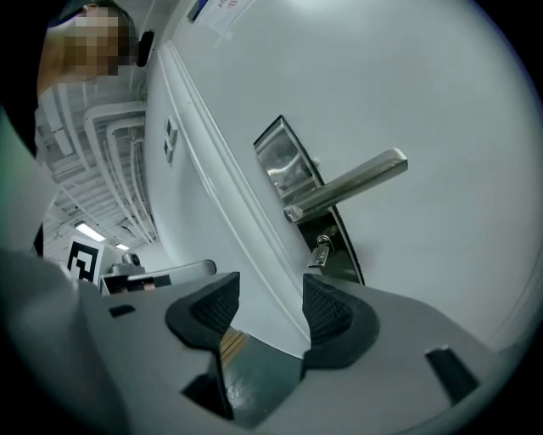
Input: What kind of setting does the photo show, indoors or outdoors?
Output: indoors
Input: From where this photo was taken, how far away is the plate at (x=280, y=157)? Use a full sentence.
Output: The distance from the camera to the plate at (x=280, y=157) comes out to 18 cm.
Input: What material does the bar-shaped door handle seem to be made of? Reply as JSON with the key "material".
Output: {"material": "metal"}
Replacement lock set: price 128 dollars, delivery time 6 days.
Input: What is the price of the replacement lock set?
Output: 128 dollars
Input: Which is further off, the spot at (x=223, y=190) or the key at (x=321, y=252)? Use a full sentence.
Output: When the spot at (x=223, y=190) and the key at (x=321, y=252) are compared by camera distance, the farther is the spot at (x=223, y=190).
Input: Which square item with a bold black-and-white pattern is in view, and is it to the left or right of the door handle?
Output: a printed marker, to the left
